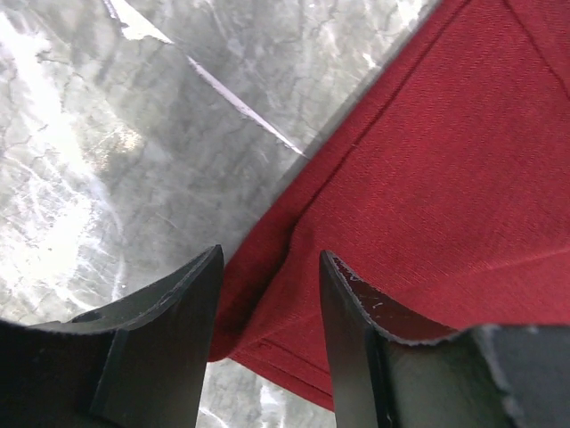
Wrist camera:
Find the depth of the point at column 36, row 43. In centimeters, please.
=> 12.2 centimeters
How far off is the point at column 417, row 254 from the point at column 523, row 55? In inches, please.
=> 4.5 inches
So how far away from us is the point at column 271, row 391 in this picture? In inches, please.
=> 7.4 inches
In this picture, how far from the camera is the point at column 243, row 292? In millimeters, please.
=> 167 millimeters
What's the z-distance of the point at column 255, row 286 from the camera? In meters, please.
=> 0.168 meters
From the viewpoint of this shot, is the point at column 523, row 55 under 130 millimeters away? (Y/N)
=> N
